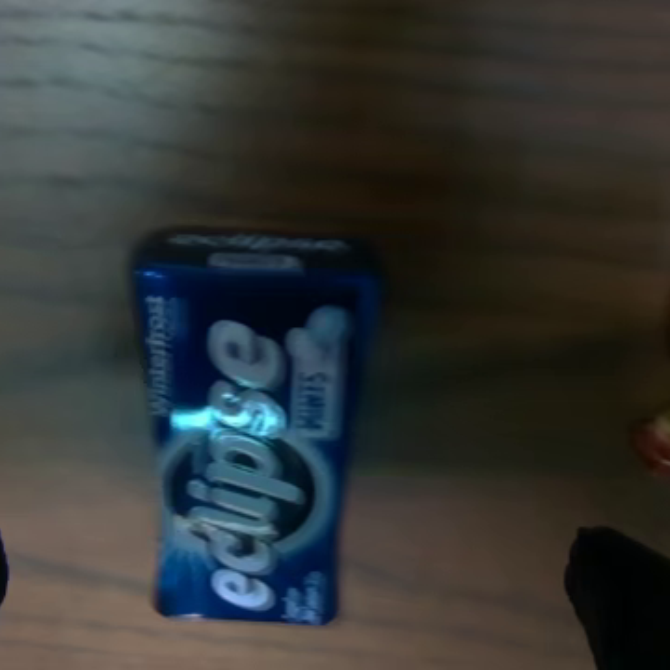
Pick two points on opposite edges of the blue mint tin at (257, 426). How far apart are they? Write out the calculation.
Actual size ≈ 3.3 cm
Edge pixels: (152, 420), (351, 432)
Size in pixels = √((351 − 152)² + (432 − 420)²) = 199 px
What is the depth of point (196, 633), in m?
0.153
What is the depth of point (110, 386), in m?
0.125
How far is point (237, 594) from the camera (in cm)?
11.7
